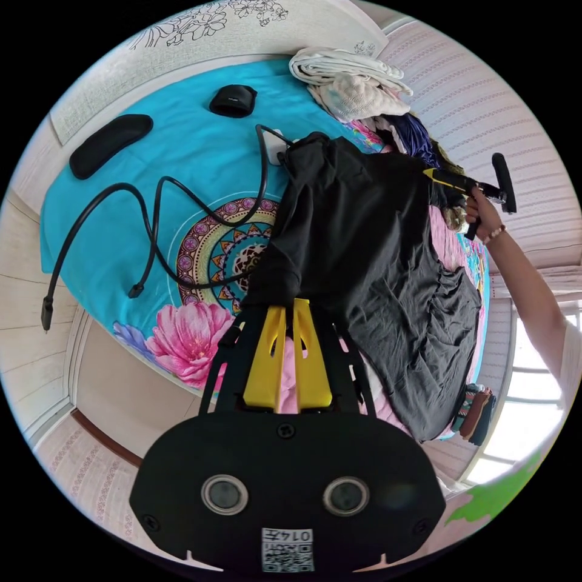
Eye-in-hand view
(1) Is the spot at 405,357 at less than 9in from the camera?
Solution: No.
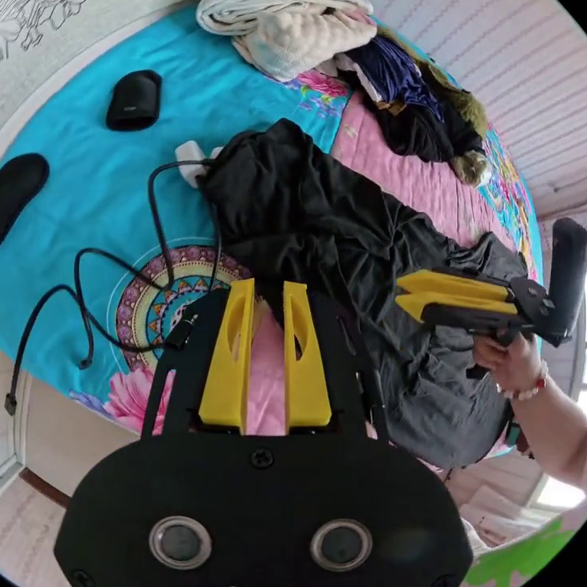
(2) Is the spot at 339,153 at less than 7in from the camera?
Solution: No.
